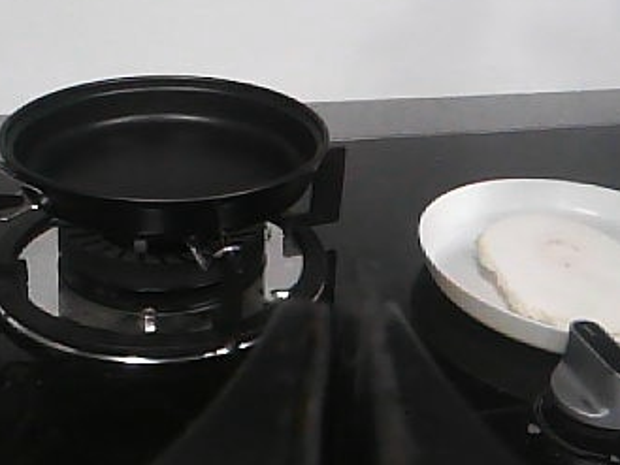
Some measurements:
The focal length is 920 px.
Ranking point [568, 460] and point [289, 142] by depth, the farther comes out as point [289, 142].
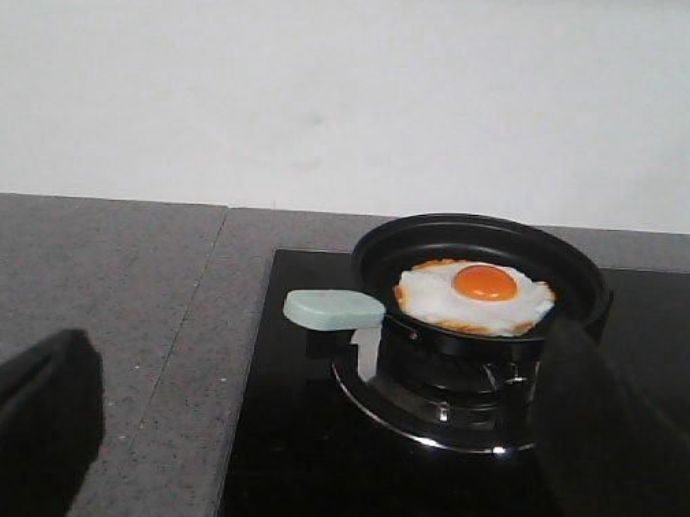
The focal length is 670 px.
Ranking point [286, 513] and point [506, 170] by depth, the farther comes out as point [506, 170].
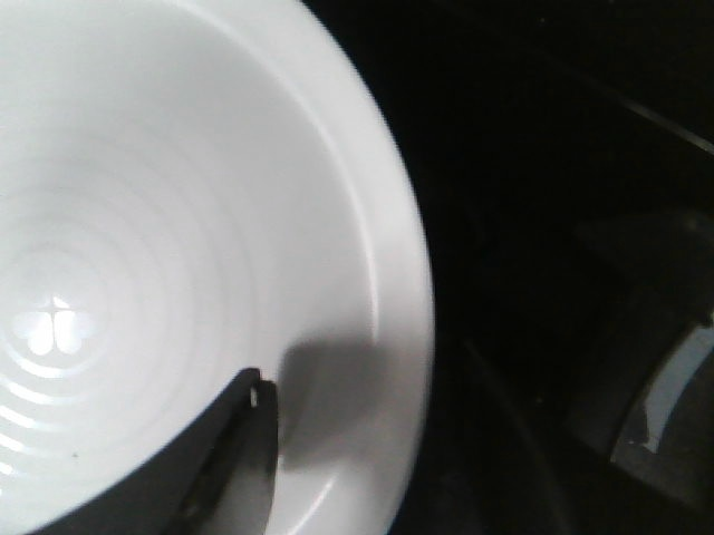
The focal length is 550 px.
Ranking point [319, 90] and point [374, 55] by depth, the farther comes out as point [374, 55].
